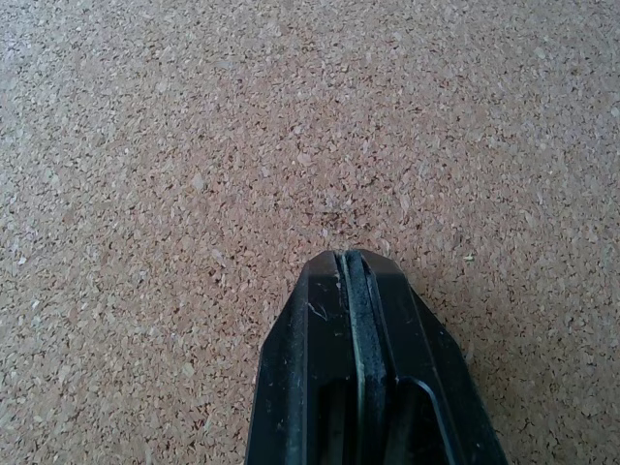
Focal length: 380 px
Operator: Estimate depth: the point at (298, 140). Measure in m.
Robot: That's 0.12 meters.
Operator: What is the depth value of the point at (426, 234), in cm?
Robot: It's about 11 centimeters away.
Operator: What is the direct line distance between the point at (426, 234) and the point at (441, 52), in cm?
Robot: It comes to 7 centimeters.
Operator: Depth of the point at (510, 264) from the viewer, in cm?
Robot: Its depth is about 10 centimeters.
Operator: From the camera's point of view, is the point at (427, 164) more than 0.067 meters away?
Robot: yes
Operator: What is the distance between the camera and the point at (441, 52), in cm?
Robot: Close to 13 centimeters.
